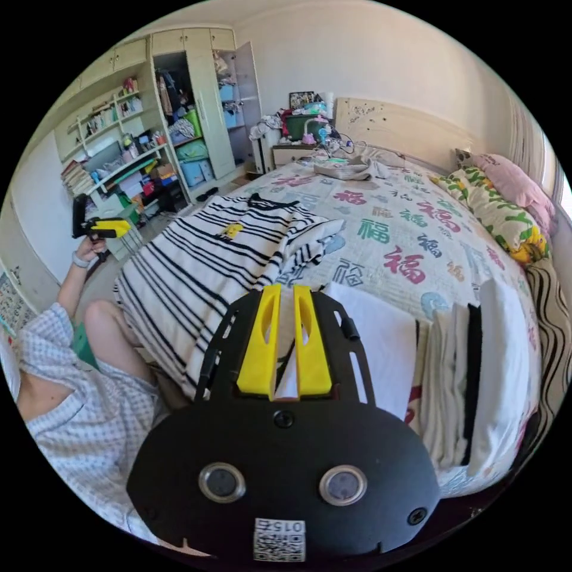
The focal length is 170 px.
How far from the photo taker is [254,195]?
56.3cm

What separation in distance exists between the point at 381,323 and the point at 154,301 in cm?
45.8

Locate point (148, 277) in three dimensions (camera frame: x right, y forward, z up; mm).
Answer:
(-371, 367, 32)

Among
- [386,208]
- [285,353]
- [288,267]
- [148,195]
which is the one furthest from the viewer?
[148,195]

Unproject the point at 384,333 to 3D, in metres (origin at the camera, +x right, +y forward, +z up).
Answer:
(0.138, 0.206, -0.062)

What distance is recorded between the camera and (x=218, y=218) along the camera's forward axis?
0.520m

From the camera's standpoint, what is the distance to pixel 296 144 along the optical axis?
1.301 m

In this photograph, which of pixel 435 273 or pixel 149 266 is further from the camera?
pixel 149 266

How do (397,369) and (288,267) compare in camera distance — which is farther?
(288,267)

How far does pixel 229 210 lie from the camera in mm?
535

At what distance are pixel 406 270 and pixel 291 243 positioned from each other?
0.885 feet

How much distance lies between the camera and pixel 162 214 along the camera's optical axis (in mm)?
1693

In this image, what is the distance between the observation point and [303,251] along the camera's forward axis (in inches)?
14.02

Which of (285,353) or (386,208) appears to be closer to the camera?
(285,353)

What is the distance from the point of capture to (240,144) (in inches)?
75.14

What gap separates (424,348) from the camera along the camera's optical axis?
215 millimetres

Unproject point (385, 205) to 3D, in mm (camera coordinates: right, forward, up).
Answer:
(351, 481, 291)

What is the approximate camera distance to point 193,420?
0.041 metres

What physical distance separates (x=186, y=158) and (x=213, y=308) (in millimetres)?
2174

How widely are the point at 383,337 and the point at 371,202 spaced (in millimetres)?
506

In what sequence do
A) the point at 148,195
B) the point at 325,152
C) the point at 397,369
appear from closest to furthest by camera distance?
the point at 397,369 → the point at 325,152 → the point at 148,195

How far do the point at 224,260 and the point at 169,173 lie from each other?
6.114 feet

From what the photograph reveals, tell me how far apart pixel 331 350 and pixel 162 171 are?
218.5 cm
